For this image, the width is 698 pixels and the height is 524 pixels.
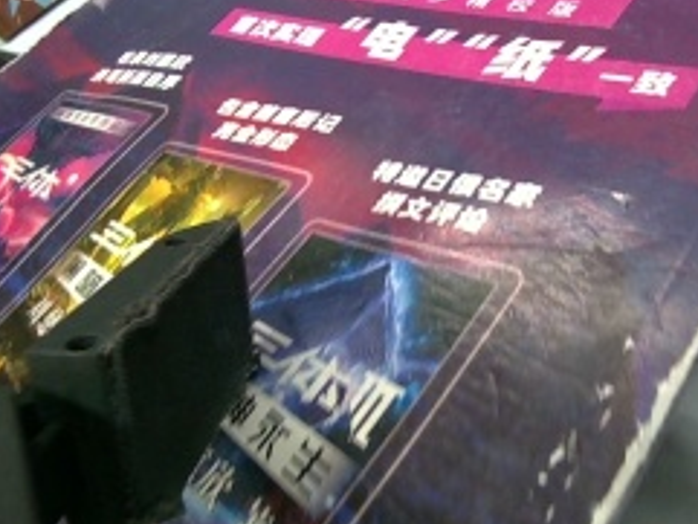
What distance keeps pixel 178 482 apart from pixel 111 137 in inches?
3.83

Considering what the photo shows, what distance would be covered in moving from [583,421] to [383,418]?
0.03 metres

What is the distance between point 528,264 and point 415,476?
0.03 m

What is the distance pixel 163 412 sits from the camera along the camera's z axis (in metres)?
0.07

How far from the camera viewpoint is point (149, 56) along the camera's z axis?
0.17 meters

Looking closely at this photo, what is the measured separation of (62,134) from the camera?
6.34 inches

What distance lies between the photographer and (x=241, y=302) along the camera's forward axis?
0.296ft

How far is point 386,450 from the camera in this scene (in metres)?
0.08

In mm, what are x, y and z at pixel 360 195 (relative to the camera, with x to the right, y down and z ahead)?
(2, -11, 102)

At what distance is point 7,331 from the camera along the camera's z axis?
0.12 metres

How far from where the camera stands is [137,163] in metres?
0.14

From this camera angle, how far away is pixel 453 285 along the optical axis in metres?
0.09

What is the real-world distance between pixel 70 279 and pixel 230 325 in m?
0.05

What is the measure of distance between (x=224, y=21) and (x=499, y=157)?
0.337 ft

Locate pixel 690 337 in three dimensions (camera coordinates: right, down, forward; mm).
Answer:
(40, 9, 69)

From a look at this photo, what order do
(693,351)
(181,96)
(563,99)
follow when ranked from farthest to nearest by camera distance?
(181,96) > (563,99) > (693,351)

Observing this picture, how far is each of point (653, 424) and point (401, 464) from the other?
3.0 centimetres

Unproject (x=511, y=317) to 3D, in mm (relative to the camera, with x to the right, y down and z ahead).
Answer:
(21, 7, 80)

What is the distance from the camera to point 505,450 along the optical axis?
72 millimetres

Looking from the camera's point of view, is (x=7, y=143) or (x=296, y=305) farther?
(x=7, y=143)

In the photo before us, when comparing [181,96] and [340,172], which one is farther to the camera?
[181,96]

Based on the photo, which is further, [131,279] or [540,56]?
[540,56]

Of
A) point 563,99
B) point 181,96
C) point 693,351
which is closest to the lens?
point 693,351
